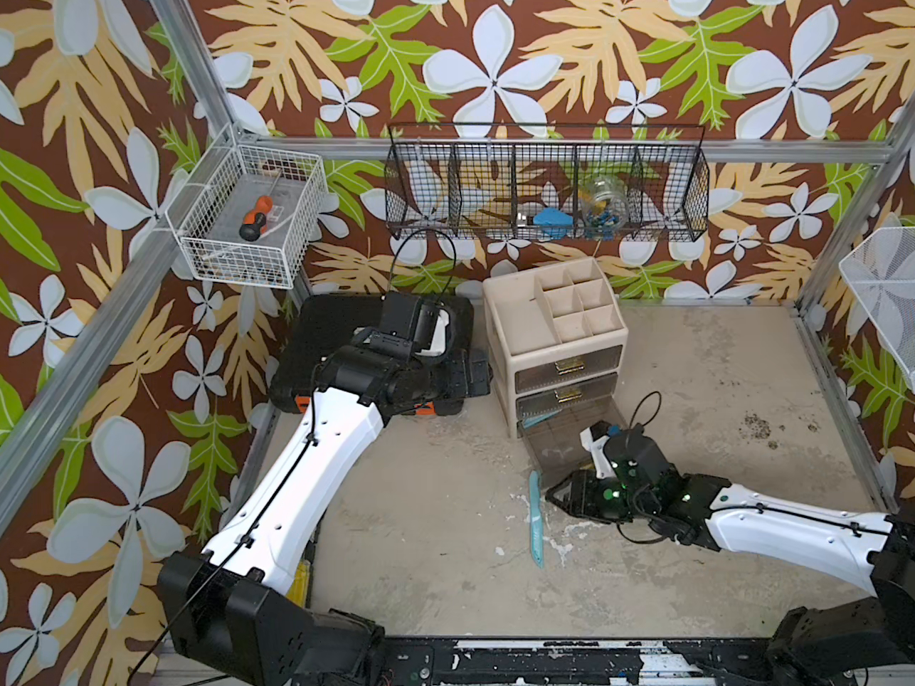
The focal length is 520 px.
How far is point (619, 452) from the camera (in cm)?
66.6
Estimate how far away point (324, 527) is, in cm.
90.3
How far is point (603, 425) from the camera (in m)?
0.802
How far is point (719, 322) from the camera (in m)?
1.205
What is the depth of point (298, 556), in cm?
44.9
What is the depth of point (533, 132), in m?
0.945
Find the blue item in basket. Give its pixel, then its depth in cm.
(553, 220), 96.9 cm
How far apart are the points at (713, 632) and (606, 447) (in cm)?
36.7
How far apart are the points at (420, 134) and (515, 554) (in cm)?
75.8
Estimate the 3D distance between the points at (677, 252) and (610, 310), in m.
0.390
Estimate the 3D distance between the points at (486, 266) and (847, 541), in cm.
89.6
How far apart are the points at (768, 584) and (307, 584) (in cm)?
73.2
